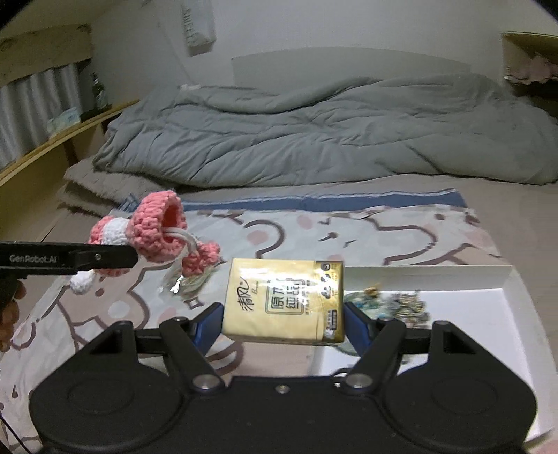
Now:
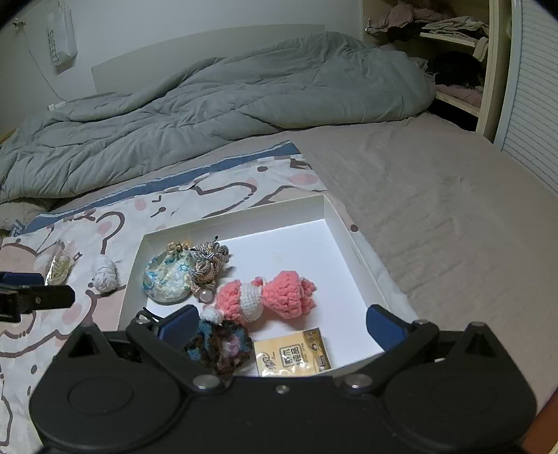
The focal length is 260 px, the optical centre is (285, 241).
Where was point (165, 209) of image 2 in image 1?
[336, 235]
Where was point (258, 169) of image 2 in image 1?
[435, 217]
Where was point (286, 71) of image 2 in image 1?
[442, 109]
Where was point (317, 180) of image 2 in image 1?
[492, 243]
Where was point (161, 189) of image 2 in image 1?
[328, 210]
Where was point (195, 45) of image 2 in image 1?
[347, 59]
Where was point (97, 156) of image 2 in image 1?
[243, 152]
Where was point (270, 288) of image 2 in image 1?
hidden
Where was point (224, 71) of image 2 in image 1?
[381, 95]
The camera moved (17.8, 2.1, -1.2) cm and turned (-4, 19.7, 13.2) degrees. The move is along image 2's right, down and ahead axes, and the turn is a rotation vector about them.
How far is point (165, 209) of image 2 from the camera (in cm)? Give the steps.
Match in image 1: (336, 235)
Lens distortion: too large to triangulate
Depth ≈ 51.5 cm
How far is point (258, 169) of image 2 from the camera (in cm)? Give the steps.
Match in image 1: (435, 217)
Lens distortion: too large to triangulate
Depth ≈ 56.8 cm
